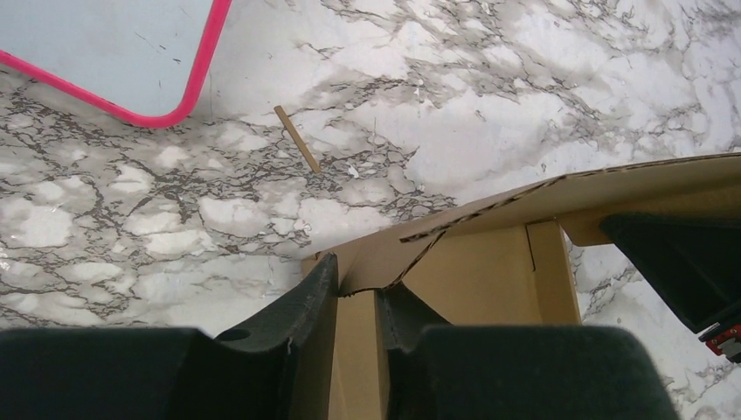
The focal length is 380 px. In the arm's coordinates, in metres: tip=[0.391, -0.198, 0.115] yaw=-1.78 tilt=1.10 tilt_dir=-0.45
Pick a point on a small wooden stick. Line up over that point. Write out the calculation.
Small wooden stick: at (312, 162)
Where the gripper would land: (293, 269)
Offset right in the image ≈ 0.009 m
Offset up in the image ≈ 0.070 m
Image right, in the arm's axes = (cos(yaw), sin(yaw)) = (cos(-1.78), sin(-1.78)) = (-0.208, -0.978)
Image up, in the arm's axes = (-sin(yaw), cos(yaw)) = (0.978, -0.208)
Move = offset right × image right + offset up × image up = 0.009 × (-0.208, -0.978) + 0.070 × (0.978, -0.208) = (0.067, -0.023) m
New position = tip + move = (0.391, -0.198) + (0.067, -0.023) = (0.458, -0.221) m
Distance to move = √(0.067² + (-0.023)²) = 0.071 m
Already lined up (within 0.02 m)? 0.071 ≥ 0.02, so no
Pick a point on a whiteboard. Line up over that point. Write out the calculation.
Whiteboard: at (119, 52)
Where the gripper would land: (293, 269)
Offset right in the image ≈ -0.095 m
Offset up in the image ≈ 0.092 m
Image right, in the arm's axes = (cos(yaw), sin(yaw)) = (cos(-1.78), sin(-1.78)) = (-0.208, -0.978)
Image up, in the arm's axes = (-sin(yaw), cos(yaw)) = (0.978, -0.208)
Move = offset right × image right + offset up × image up = -0.095 × (-0.208, -0.978) + 0.092 × (0.978, -0.208) = (0.110, 0.074) m
New position = tip + move = (0.391, -0.198) + (0.110, 0.074) = (0.501, -0.124) m
Distance to move = √(0.110² + 0.074²) = 0.133 m
Already lined up (within 0.02 m)? 0.133 ≥ 0.02, so no
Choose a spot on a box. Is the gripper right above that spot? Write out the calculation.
Box: at (477, 257)
Where the gripper would land: (293, 269)
Offset right in the image ≈ 0.138 m
Offset up in the image ≈ 0.011 m
Image right, in the arm's axes = (cos(yaw), sin(yaw)) = (cos(-1.78), sin(-1.78)) = (-0.208, -0.978)
Image up, in the arm's axes = (-sin(yaw), cos(yaw)) = (0.978, -0.208)
Move = offset right × image right + offset up × image up = 0.138 × (-0.208, -0.978) + 0.011 × (0.978, -0.208) = (-0.018, -0.137) m
New position = tip + move = (0.391, -0.198) + (-0.018, -0.137) = (0.373, -0.335) m
Distance to move = √((-0.018)² + (-0.137)²) = 0.138 m
Lined up (within 0.02 m)? 0.138 ≥ 0.02, so no
